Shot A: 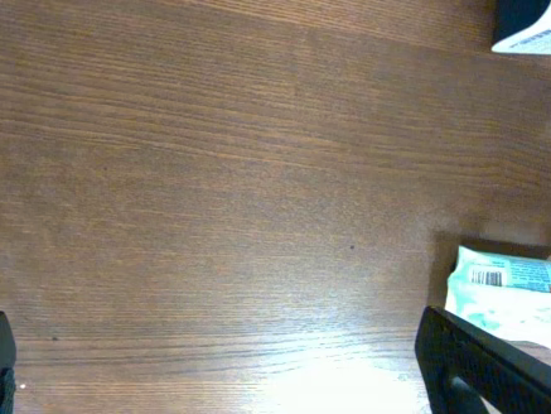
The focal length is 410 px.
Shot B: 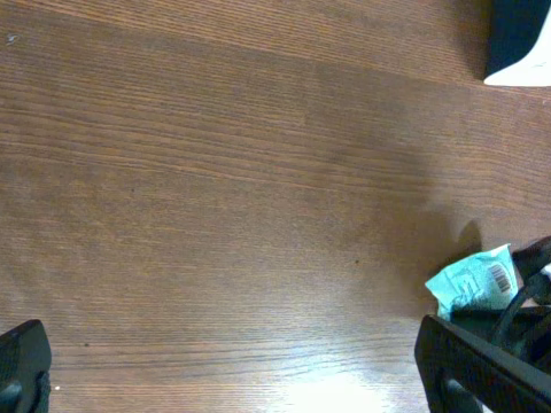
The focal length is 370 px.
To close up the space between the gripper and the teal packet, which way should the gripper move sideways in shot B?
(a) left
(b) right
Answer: b
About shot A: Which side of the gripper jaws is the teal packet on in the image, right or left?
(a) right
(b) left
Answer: a
